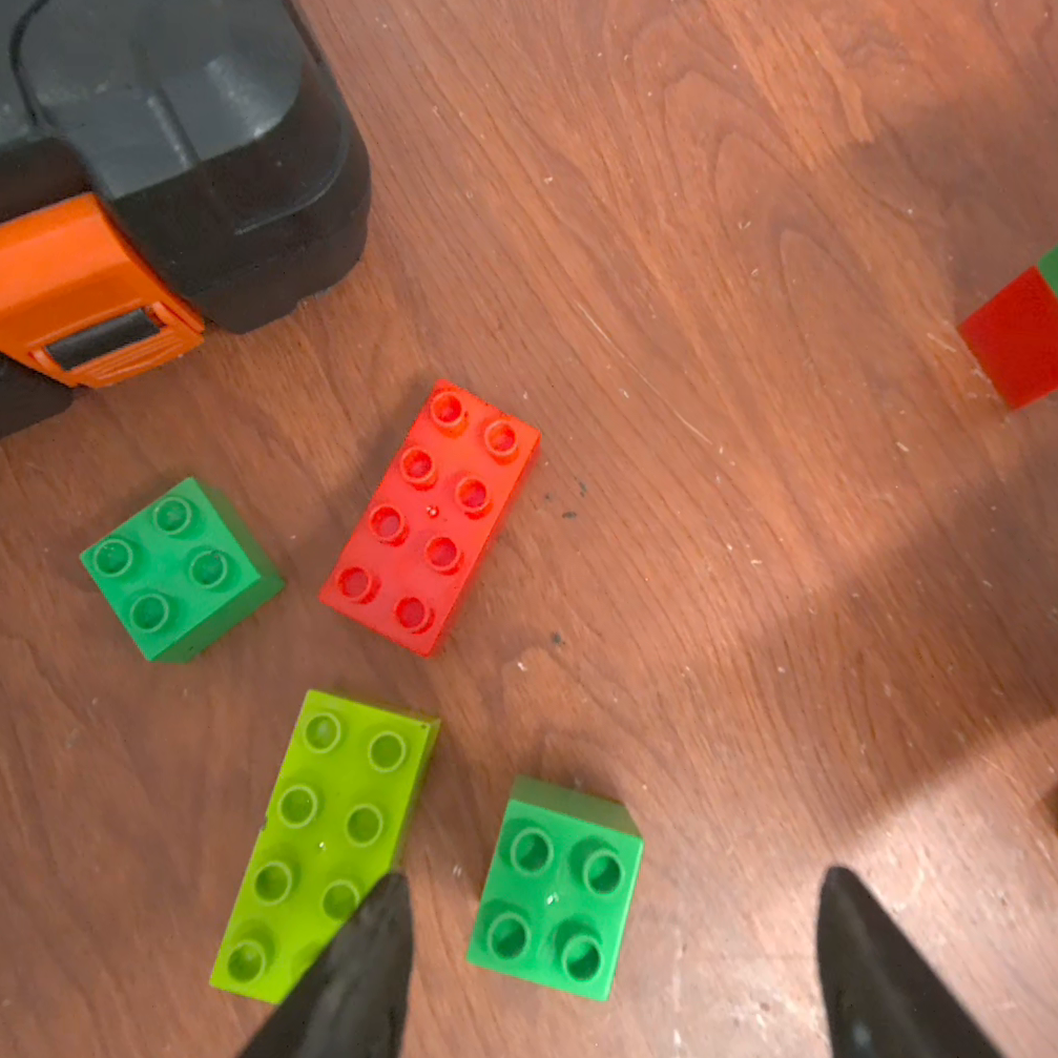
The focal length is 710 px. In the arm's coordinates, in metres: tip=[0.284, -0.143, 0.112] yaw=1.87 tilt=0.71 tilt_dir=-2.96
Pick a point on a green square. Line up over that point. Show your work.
Green square: pixel (185, 574)
Spot straight below the gripper: (592, 796)
Gap right in the picture ≈ -0.102 m
Gap up in the picture ≈ 0.051 m
Picture right, in the arm's axes = (cos(yaw), sin(yaw)) = (cos(1.87), sin(1.87)) = (-0.295, 0.956)
Picture up, in the arm's axes = (-sin(yaw), cos(yaw)) = (-0.956, -0.295)
Move = gap right · picture right + gap up · picture up = -0.102 · (-0.295, 0.956) + 0.051 · (-0.956, -0.295) = (-0.019, -0.113) m
Target = tip + move = (0.284, -0.143) + (-0.019, -0.113) = (0.265, -0.256) m
Distance to move = √((-0.019)² + (-0.113)²) = 0.115 m
Lined up before moving (within 0.02 m)? 0.115 ≥ 0.02, so no
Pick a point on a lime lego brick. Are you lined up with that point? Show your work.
Lime lego brick: pixel (332, 832)
Spot straight below the gripper: (592, 796)
Gap right in the picture ≈ -0.062 m
Gap up in the picture ≈ -0.007 m
Picture right, in the arm's axes = (cos(yaw), sin(yaw)) = (cos(1.87), sin(1.87)) = (-0.295, 0.956)
Picture up, in the arm's axes = (-sin(yaw), cos(yaw)) = (-0.956, -0.295)
Move = gap right · picture right + gap up · picture up = -0.062 · (-0.295, 0.956) + (-0.007) · (-0.956, -0.295) = (0.025, -0.057) m
Target = tip + move = (0.284, -0.143) + (0.025, -0.057) = (0.309, -0.200) m
Distance to move = √(0.025² + (-0.057)²) = 0.062 m
Lined up (within 0.02 m)? 0.062 ≥ 0.02, so no
